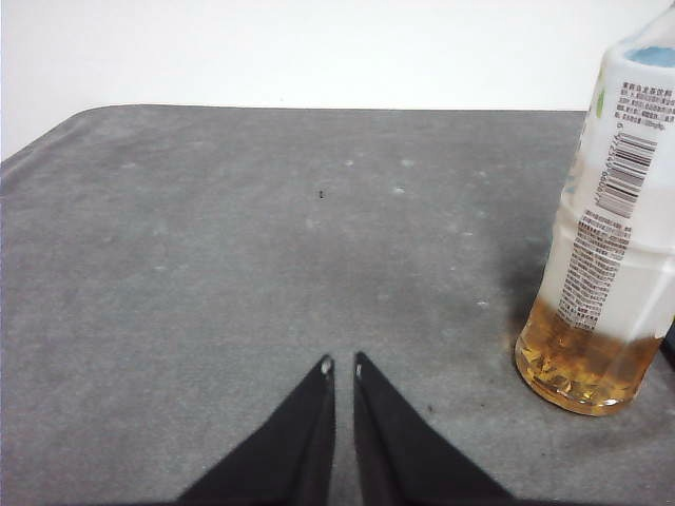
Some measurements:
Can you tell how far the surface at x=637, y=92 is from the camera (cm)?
17.6 centimeters
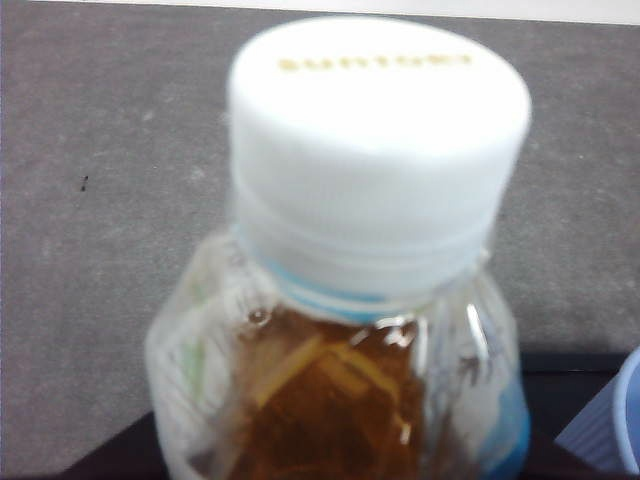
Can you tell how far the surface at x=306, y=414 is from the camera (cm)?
8.4 centimeters
